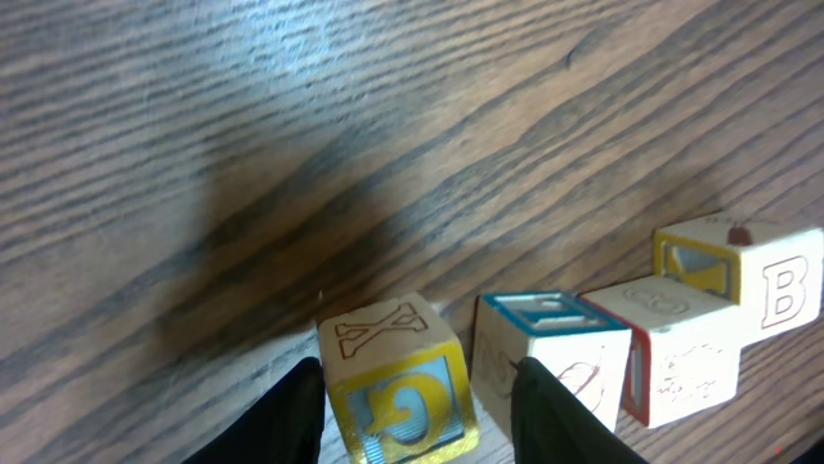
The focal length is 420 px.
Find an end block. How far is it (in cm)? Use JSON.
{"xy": [392, 374], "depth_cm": 8.9}
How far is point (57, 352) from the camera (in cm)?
9.6
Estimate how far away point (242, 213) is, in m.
0.101
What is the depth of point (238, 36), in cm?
9.3
